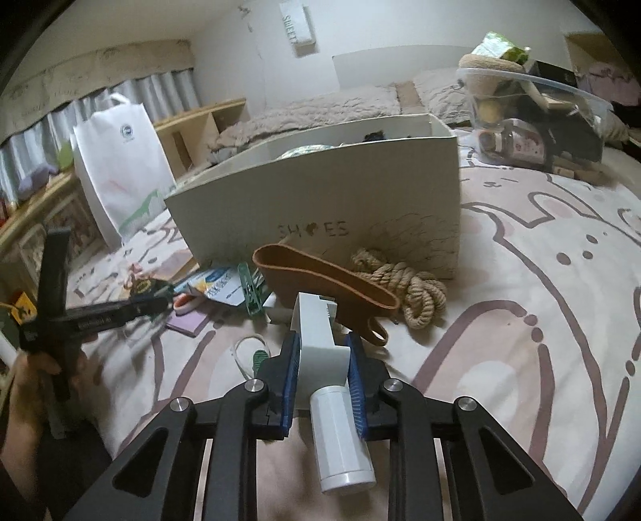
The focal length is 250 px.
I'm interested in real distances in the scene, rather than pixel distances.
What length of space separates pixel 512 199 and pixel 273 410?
15.16 inches

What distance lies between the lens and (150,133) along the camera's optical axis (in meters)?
0.514

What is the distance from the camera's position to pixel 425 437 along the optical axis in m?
0.053

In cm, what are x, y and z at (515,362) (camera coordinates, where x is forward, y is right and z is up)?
(11.3, 12.1, -5.4)

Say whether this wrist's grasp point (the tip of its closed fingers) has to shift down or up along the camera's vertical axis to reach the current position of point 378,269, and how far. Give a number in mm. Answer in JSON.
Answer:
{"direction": "up", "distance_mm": 41}

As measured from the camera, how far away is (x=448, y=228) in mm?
164

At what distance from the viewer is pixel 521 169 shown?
1.136 feet

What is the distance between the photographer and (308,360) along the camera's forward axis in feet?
0.328

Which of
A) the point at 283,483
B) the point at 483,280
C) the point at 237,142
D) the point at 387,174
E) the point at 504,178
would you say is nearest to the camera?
the point at 283,483

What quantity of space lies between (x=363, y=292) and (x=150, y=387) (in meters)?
0.200

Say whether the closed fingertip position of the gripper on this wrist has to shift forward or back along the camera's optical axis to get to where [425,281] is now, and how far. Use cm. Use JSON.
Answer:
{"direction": "forward", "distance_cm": 3.3}

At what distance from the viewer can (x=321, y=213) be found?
0.627 ft

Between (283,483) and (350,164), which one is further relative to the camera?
(350,164)

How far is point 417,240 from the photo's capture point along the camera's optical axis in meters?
0.179

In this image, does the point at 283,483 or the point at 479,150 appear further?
the point at 479,150

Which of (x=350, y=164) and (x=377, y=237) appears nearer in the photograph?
(x=350, y=164)

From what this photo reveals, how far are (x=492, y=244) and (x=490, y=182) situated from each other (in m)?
0.204

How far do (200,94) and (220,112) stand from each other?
34.5 cm

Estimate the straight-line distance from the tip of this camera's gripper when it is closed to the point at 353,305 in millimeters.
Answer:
26

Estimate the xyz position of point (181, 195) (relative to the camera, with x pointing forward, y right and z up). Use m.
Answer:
(0.228, -0.155, 0.087)

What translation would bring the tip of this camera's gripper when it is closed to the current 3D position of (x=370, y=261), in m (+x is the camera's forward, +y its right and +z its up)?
(0.044, 0.032, 0.047)

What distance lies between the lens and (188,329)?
213mm

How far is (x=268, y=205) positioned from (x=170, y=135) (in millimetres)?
1281

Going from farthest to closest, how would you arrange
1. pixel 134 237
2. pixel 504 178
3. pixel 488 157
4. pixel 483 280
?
pixel 134 237
pixel 488 157
pixel 504 178
pixel 483 280

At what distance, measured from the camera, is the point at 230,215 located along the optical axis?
0.732 ft

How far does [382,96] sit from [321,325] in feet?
3.354

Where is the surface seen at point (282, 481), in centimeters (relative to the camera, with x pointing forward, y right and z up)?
(9.7, -2.2, -11.1)
